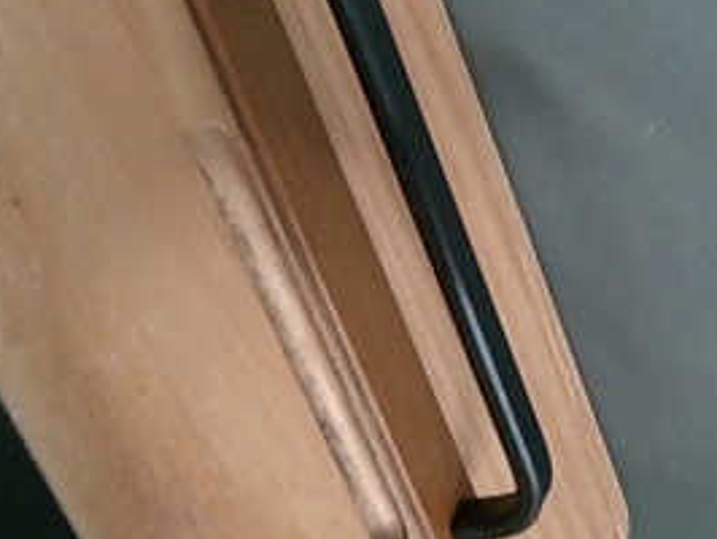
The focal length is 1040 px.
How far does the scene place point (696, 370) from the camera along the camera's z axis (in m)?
0.38

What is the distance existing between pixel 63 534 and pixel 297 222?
0.13 metres

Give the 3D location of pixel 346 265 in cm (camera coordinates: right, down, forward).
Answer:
(-0.2, -0.1, 26.6)

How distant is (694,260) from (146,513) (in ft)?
0.79

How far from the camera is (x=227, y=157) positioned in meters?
0.24

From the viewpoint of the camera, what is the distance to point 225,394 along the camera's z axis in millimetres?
218

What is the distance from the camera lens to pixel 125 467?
0.19m

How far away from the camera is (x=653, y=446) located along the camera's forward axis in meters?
0.41

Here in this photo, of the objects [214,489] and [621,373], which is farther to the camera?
[621,373]

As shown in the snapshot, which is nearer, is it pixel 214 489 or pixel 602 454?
pixel 214 489

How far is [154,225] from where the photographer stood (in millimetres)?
211

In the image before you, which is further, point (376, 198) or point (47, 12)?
point (376, 198)

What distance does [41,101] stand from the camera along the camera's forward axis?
0.19m

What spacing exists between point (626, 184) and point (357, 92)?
0.406ft

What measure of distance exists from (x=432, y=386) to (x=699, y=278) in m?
0.13

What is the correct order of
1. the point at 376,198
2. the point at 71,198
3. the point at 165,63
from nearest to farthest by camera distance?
the point at 71,198 → the point at 165,63 → the point at 376,198

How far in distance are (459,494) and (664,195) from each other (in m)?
0.14

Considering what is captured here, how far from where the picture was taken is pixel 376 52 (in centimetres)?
24.0

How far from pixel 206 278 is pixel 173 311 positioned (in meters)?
0.01

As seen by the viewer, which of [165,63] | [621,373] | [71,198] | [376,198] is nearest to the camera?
[71,198]

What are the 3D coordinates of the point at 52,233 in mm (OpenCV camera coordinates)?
(-53, -6, 188)

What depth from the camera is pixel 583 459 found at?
387 mm

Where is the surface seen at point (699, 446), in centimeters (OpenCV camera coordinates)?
(13.5, 7.0, 39.7)
